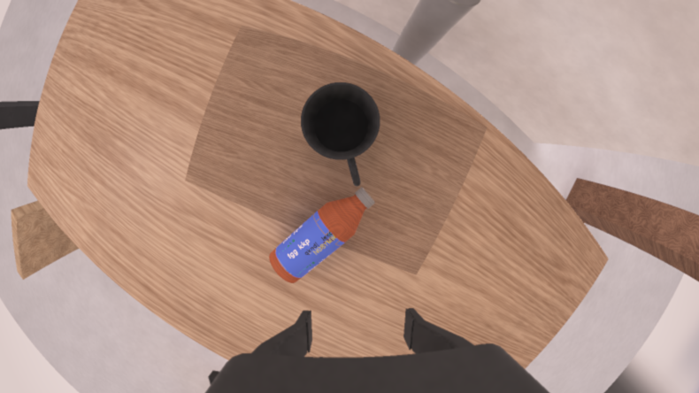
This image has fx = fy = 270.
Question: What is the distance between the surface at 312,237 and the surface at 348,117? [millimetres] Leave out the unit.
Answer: 182

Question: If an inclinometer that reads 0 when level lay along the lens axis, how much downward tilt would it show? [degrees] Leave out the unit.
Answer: 78

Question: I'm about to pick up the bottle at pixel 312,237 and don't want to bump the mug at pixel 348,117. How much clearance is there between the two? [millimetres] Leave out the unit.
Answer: 10

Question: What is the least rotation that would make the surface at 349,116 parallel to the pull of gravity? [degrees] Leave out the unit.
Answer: 90

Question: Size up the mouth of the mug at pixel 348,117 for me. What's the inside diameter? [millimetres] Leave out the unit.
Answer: 87

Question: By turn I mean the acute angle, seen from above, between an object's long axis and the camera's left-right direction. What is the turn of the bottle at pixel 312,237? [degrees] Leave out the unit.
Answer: 41

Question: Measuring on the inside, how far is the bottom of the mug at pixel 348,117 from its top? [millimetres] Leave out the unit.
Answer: 88

